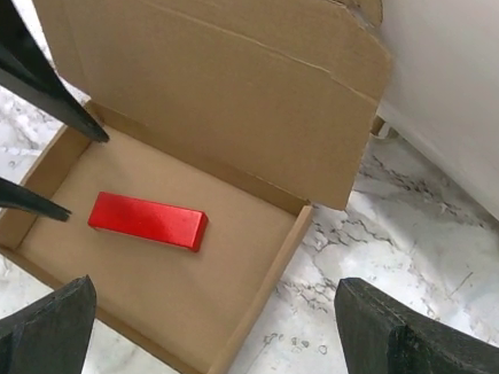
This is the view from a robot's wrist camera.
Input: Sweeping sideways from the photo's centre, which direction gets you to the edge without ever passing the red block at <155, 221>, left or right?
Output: Right.
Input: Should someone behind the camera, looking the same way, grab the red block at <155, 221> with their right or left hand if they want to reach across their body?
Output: Right.
